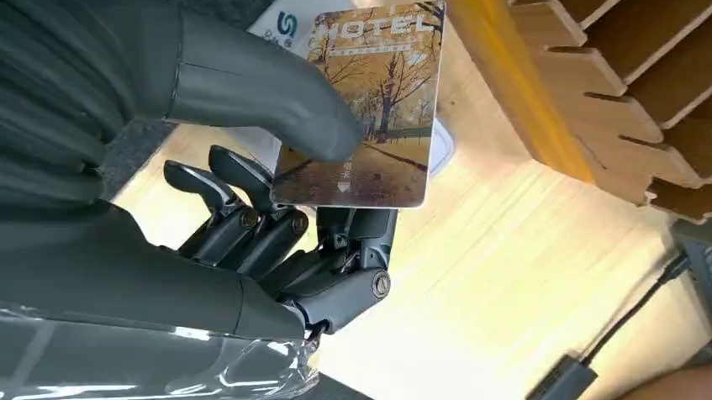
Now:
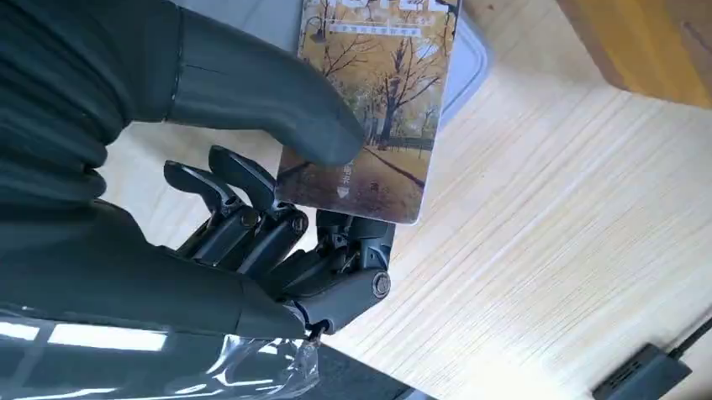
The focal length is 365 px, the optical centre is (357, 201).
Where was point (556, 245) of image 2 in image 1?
[498, 277]
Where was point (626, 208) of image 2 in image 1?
[546, 247]
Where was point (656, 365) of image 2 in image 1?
[572, 372]
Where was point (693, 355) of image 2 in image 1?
[597, 362]
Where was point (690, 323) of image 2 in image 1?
[594, 336]
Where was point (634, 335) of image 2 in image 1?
[554, 349]
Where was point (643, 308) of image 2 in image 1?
[561, 326]
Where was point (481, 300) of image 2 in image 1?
[441, 323]
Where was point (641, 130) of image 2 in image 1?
[554, 191]
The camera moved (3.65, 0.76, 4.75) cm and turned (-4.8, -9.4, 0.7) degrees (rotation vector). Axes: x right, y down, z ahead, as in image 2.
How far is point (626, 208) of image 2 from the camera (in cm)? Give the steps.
Match in image 1: (546, 247)
Lens distortion: small
Without the rotation = (546, 247) rotated by (4.8, 9.4, -0.7) degrees = (628, 216)
Parallax in y = 216 − 208 = 8 px, too small to triangulate
Estimated depth ≈ 23.8 cm
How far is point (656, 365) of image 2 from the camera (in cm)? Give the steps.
Match in image 1: (572, 372)
Lens distortion: small
Without the rotation = (572, 372) rotated by (4.8, 9.4, -0.7) degrees = (654, 351)
Parallax in y = 351 − 365 = -14 px
Pixels from centre = 351 − 201 = 150 px
Depth = (focal length × move down − pixels from centre × move ahead) / parallax = (365 × 0.76 − 150 × 4.75) / (-14) = (277.4 − 712.5) / (-14) = -435.1 / (-14) = 31.1 cm
